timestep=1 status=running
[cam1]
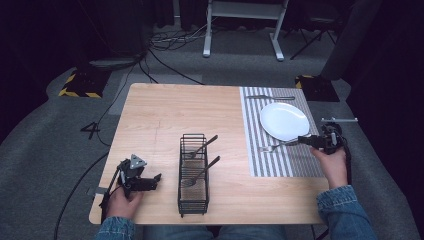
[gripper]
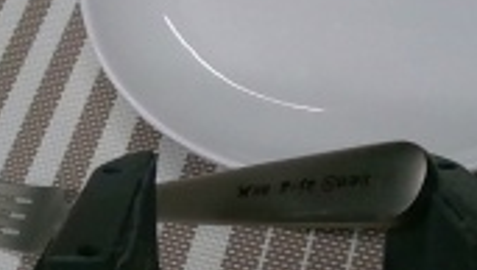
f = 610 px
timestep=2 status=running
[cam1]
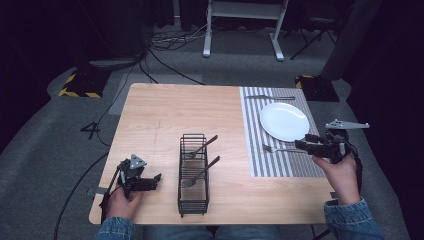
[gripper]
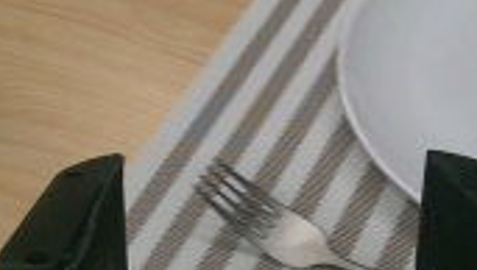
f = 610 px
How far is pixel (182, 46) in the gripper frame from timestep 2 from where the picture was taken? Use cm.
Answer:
Pixel (182, 46) in the gripper frame from timestep 2 has a depth from the camera of 34.3 cm.
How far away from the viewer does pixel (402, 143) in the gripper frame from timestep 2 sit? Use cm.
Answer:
The depth of pixel (402, 143) in the gripper frame from timestep 2 is 27.4 cm.
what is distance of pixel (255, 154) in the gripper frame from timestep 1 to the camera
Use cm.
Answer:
The camera sees pixel (255, 154) in the gripper frame from timestep 1 at a depth of 18.4 cm.
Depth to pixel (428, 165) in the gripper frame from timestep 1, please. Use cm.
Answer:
From the lens, pixel (428, 165) in the gripper frame from timestep 1 is about 8.9 cm away.
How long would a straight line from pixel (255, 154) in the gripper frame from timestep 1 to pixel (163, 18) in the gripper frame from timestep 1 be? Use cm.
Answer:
The vector from pixel (255, 154) in the gripper frame from timestep 1 to pixel (163, 18) in the gripper frame from timestep 1 has a length of 7.0 cm.
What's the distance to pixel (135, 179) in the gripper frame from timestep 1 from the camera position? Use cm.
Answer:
The estimated depth of pixel (135, 179) in the gripper frame from timestep 1 from the camera is 9.3 cm.
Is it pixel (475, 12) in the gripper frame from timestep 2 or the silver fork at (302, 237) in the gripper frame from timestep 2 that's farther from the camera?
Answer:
Of pixel (475, 12) in the gripper frame from timestep 2 and the silver fork at (302, 237) in the gripper frame from timestep 2, the camera is farther from pixel (475, 12) in the gripper frame from timestep 2.
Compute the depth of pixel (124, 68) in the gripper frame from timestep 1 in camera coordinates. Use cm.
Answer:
The distance from the camera to pixel (124, 68) in the gripper frame from timestep 1 is 20.5 cm.
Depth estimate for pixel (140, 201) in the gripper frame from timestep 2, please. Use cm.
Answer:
The z-distance from the camera to pixel (140, 201) in the gripper frame from timestep 2 is 28.8 cm.
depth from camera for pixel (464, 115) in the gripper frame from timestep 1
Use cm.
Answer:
The camera is separated from pixel (464, 115) in the gripper frame from timestep 1 by 18.5 cm.
